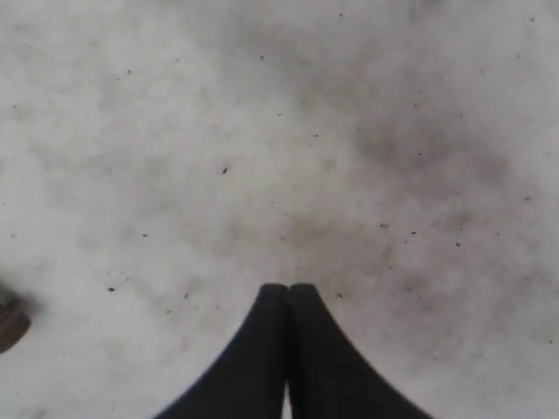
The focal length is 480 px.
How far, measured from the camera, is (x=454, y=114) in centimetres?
17.2

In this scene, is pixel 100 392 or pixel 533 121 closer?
pixel 533 121

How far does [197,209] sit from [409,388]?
141 mm

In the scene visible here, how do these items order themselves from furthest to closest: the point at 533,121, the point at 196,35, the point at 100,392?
1. the point at 100,392
2. the point at 533,121
3. the point at 196,35

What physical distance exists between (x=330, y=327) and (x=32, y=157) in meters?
0.118

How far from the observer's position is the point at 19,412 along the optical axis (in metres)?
0.209

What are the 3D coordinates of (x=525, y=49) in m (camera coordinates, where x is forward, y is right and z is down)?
(0.164, 0.086, -0.056)

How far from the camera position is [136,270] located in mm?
184

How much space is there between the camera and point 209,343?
206 mm

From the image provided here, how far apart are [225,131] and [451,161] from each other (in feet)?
0.285

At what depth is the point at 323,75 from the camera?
0.520ft

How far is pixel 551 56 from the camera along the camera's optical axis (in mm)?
167

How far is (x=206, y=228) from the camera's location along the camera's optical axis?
0.590ft

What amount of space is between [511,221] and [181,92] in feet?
0.466

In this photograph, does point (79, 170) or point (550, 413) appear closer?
point (79, 170)

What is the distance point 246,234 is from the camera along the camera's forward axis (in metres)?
0.184

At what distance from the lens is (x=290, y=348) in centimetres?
10.1

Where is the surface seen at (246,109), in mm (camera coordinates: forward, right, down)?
(161, -11, -34)

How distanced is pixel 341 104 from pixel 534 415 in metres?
0.208

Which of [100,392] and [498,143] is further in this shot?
[100,392]

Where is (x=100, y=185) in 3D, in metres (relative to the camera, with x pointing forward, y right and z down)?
(0.166, -0.061, -0.008)

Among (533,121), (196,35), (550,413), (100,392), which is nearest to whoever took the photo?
(196,35)
